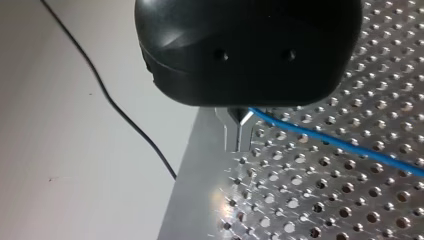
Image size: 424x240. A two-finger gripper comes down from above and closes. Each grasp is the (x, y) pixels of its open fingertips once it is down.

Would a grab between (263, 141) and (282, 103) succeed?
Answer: Yes

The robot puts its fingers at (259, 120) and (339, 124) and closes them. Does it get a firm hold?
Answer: Yes

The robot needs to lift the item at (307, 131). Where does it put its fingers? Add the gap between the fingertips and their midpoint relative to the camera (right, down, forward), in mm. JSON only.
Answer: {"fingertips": [[265, 125], [368, 150]], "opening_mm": 90, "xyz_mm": [88, 7, 272]}

